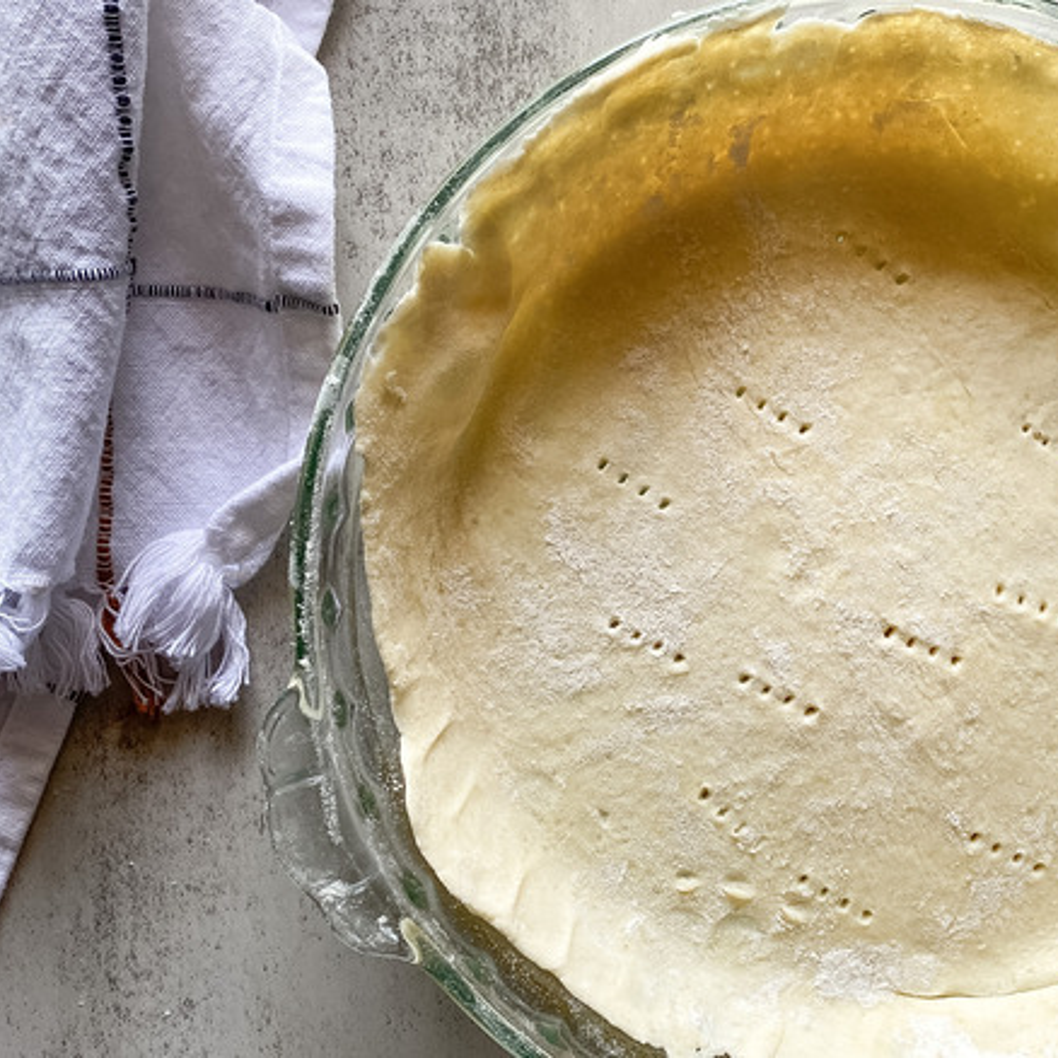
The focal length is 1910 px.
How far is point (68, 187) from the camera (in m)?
0.415
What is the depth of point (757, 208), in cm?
43.2
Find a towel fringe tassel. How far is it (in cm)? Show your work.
Position in the image: (177, 626)
Edge pixels: (163, 537), (189, 706)
Size in pixels = sqrt((189 - 163)^2 + (706 - 537)^2) = 171 px
Physical size: about 3.9 cm
Distance from the camera = focal length * physical size / size in pixels = 1910 * 3.9 / 171 = 43.6 cm
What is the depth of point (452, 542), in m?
0.419
